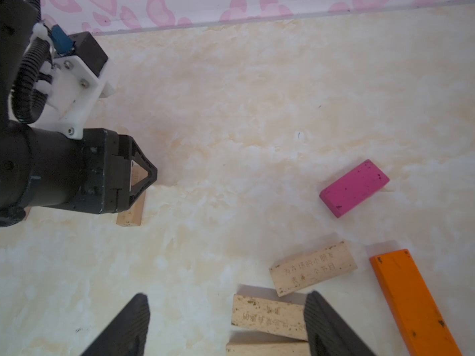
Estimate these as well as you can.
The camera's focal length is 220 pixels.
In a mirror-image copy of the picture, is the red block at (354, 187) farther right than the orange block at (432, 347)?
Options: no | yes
yes
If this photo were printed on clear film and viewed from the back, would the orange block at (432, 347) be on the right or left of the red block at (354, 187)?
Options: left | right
left
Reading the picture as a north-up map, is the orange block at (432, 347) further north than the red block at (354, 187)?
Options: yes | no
no
